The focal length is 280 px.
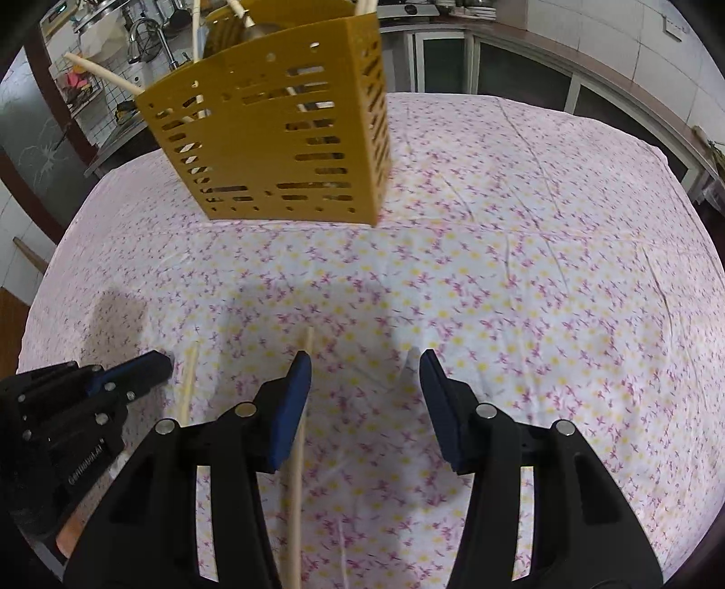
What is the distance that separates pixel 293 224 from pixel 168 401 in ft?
0.494

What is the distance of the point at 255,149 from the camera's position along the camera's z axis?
0.469 feet

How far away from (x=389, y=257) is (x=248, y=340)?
0.317 ft

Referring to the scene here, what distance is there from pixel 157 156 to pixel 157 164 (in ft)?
0.129

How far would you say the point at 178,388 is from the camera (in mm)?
140

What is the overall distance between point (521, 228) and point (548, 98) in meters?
1.046

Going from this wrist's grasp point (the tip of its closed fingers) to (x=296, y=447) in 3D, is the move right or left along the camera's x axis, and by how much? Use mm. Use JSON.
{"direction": "left", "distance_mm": 33}

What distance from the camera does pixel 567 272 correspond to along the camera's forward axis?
0.471ft

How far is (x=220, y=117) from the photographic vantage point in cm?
12.3

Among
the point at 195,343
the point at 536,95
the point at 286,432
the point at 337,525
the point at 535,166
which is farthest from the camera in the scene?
the point at 536,95

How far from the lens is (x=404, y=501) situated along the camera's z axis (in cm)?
10.1

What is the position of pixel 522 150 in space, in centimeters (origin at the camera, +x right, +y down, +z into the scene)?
(14.8, -12.8, 20.5)

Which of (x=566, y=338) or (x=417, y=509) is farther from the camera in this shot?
(x=566, y=338)

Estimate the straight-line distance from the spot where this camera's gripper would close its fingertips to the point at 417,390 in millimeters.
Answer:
28

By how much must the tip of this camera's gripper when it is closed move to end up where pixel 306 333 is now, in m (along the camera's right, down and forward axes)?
(-0.032, -0.012, 0.020)

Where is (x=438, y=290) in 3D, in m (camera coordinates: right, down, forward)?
(0.043, 0.001, 0.152)

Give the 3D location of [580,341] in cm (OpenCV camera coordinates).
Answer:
(12.5, 3.0, 12.2)

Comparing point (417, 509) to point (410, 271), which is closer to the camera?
point (417, 509)

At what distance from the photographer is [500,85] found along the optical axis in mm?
860

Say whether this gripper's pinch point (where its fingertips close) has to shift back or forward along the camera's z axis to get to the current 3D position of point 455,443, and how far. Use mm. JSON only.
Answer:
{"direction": "back", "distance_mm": 65}

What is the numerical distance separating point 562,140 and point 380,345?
29.0cm

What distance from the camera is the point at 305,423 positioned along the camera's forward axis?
4.93 inches

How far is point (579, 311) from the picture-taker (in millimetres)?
130

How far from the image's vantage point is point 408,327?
144 millimetres

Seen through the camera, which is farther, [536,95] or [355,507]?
[536,95]

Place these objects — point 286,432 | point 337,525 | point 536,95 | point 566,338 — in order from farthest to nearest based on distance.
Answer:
point 536,95 → point 566,338 → point 337,525 → point 286,432

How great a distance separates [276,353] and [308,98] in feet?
0.438
